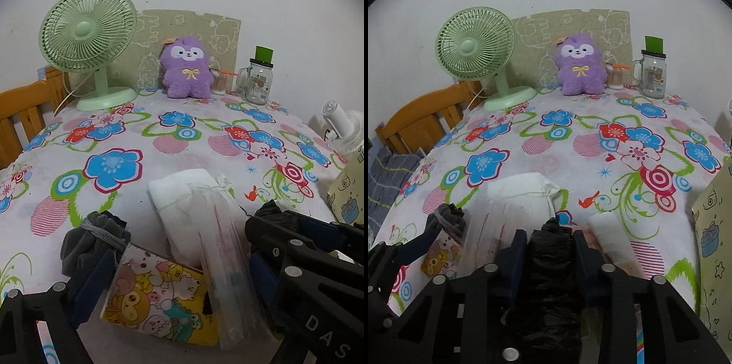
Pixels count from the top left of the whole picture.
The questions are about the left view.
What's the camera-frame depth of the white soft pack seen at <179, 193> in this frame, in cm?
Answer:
16.4 cm
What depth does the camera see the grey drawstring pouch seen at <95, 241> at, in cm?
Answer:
11.6 cm
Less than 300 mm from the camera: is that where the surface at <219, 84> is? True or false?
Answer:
false
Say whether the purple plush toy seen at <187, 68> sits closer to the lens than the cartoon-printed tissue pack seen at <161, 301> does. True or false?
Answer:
false
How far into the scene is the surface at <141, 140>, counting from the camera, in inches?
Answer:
11.0 in
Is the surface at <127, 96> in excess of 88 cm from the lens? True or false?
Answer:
false
